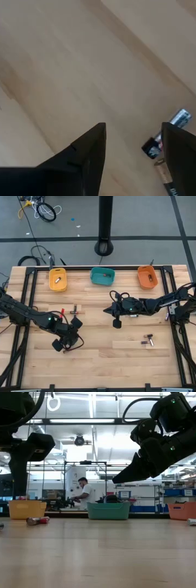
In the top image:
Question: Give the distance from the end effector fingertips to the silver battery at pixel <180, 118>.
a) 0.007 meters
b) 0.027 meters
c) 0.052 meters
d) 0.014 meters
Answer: c)

